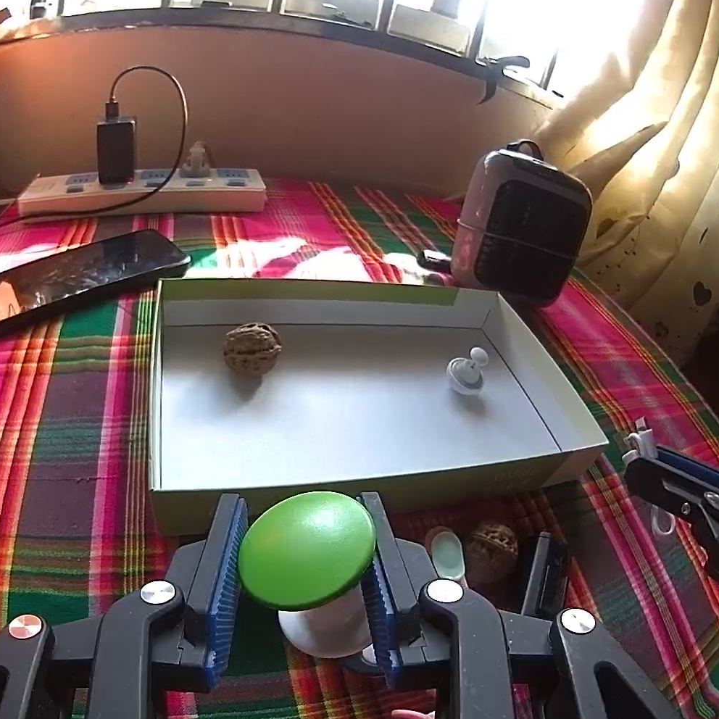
Rotating the image by a full turn, which half holds the phone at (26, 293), right or left?
Left.

In the camera image, which one lacks the other on its left side: the phone or the walnut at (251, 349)?
The phone.

Does the right side of the frame lie nearer to the walnut than the left side does?
No.

